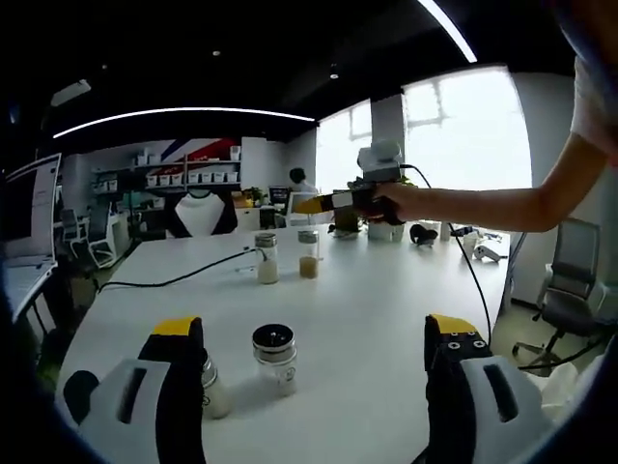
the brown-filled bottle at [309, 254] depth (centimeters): 52.1
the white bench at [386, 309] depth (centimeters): 37.2
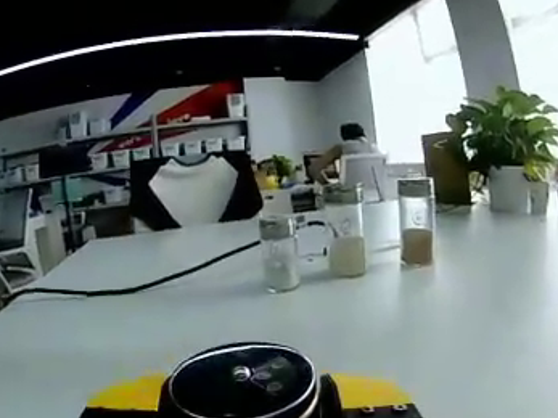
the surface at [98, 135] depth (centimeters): 449.4
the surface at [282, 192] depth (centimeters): 292.9
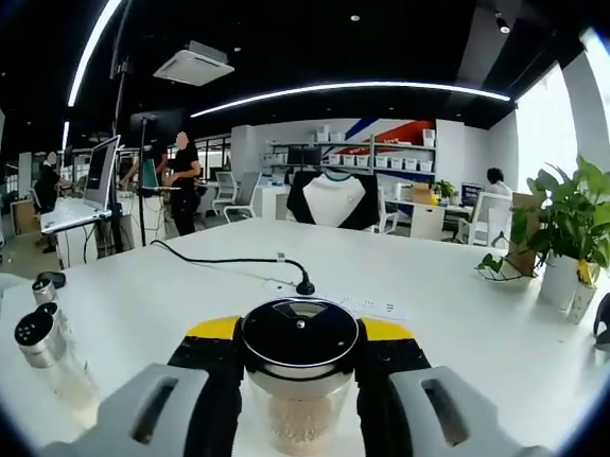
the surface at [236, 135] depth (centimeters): 523.2
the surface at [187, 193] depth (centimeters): 202.0
